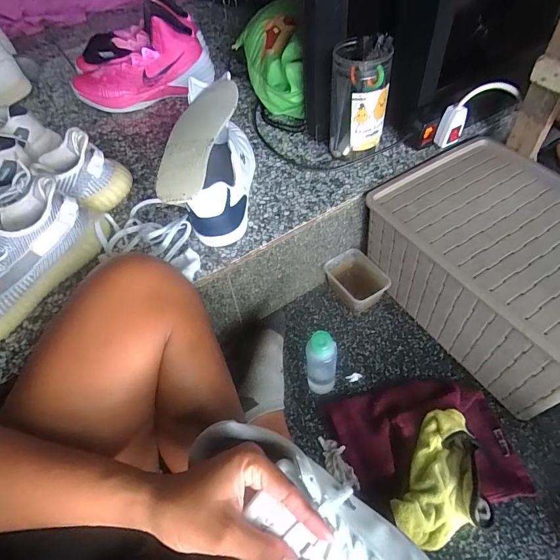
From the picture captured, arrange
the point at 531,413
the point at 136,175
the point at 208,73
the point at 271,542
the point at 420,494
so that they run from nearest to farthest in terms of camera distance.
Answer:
the point at 271,542 < the point at 420,494 < the point at 531,413 < the point at 136,175 < the point at 208,73

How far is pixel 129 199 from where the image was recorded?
661mm

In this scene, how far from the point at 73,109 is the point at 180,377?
711mm

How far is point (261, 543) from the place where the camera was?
281mm

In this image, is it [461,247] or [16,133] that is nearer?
[461,247]

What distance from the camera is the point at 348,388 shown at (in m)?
0.614

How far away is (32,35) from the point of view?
3.687 feet

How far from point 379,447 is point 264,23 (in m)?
0.802

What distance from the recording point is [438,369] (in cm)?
62.5

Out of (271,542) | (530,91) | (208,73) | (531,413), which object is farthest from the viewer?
(208,73)

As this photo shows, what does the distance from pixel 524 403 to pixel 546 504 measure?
0.417 ft

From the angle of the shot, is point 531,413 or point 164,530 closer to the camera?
point 164,530

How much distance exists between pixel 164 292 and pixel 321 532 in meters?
0.278

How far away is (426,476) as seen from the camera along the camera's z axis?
1.602 ft

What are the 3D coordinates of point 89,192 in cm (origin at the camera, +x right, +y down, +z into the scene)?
(-29.3, -13.4, 59.4)

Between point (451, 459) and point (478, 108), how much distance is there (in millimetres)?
603

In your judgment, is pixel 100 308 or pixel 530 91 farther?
pixel 530 91

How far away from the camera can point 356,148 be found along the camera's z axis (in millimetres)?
656

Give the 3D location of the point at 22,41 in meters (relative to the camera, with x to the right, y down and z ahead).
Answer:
(-0.741, -0.687, 1.115)

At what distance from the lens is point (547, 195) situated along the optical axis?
0.607 m

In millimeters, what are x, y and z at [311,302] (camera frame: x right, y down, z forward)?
(59, 42, 718)

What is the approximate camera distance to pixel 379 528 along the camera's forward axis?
0.334m

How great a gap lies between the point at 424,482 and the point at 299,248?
1.209 feet
